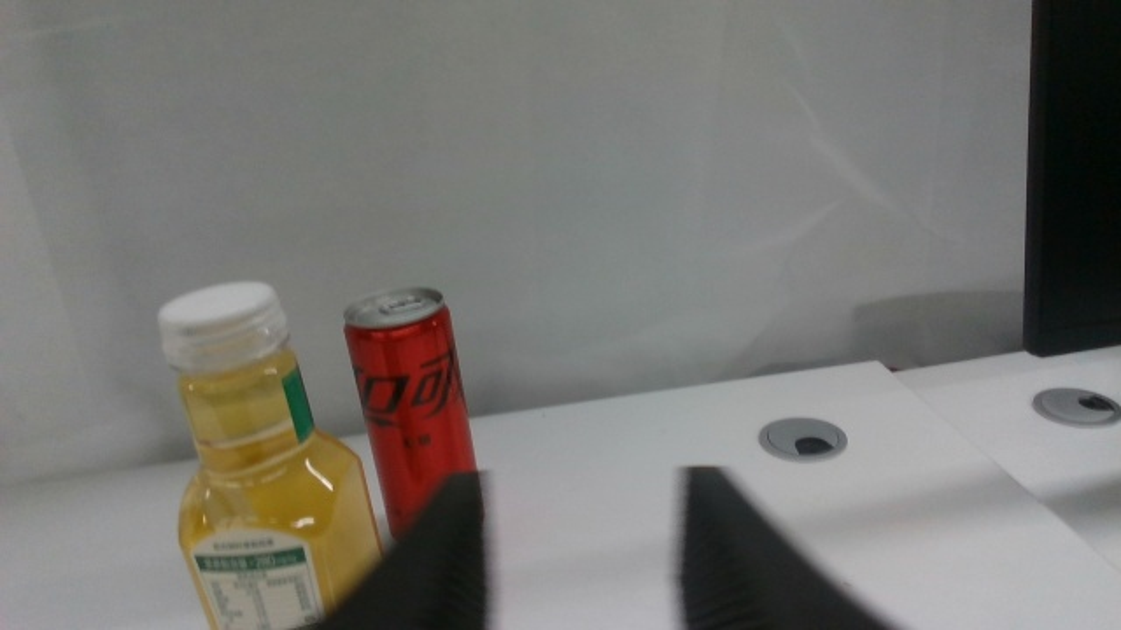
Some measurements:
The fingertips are 0.210 meters off the tabletop.
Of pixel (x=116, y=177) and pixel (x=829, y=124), pixel (x=829, y=124) is lower.
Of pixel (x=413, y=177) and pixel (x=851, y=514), pixel (x=851, y=514) is lower.
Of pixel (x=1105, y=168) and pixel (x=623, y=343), pixel (x=1105, y=168) is higher.
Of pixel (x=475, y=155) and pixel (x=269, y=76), pixel (x=475, y=155) is lower.
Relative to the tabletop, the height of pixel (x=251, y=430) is 0.162 meters.
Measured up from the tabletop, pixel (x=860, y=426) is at 0.000 meters.
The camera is 0.282 meters above the tabletop.
